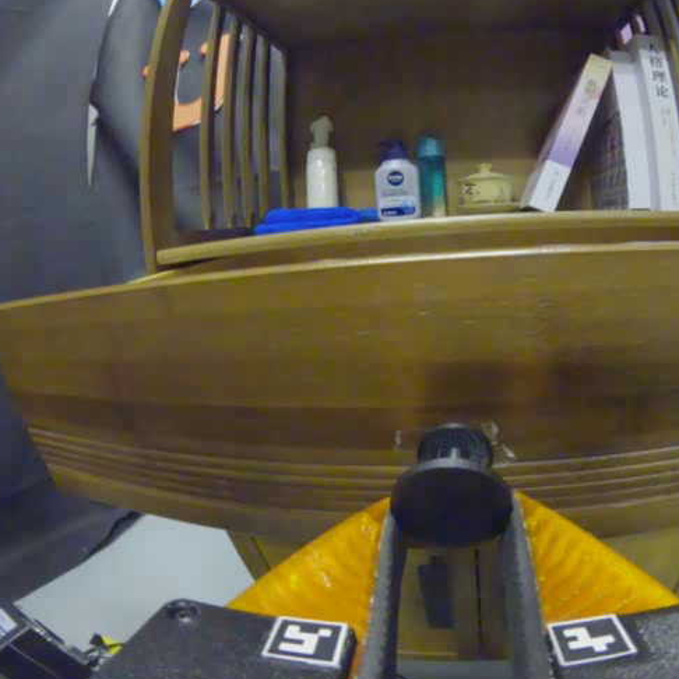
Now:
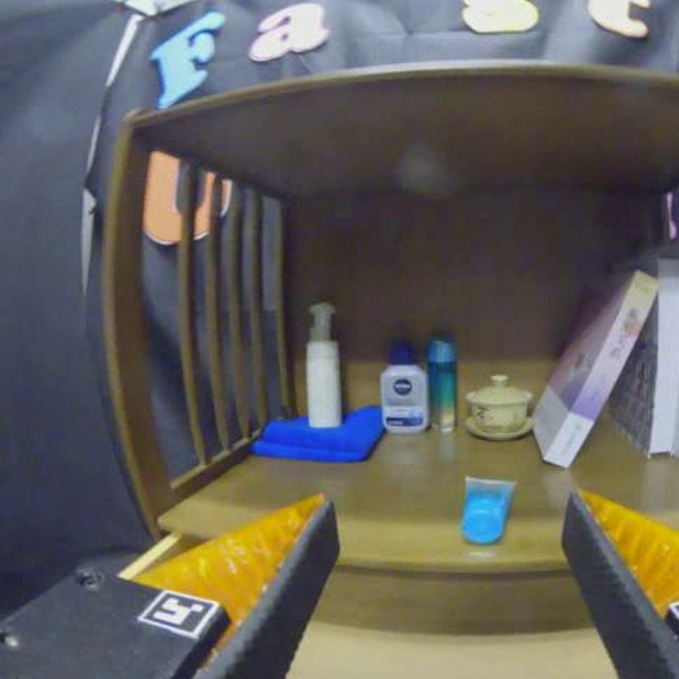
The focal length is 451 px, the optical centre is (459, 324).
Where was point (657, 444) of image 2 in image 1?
[635, 201]
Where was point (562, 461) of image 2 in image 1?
[546, 206]
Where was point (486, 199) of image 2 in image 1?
[463, 36]
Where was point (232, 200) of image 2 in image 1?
[248, 35]
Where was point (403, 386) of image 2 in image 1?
[395, 177]
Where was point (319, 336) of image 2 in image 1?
[318, 145]
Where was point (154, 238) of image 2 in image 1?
hidden
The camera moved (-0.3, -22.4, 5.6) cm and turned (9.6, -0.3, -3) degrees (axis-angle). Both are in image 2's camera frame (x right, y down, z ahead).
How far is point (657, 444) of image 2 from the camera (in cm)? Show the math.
Same point in image 1: (635, 201)
Lens distortion: too large to triangulate
Estimated depth ~ 44.5 cm
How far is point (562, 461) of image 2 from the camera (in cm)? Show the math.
Same point in image 1: (546, 206)
Lens distortion: too large to triangulate
Estimated depth ~ 44.1 cm
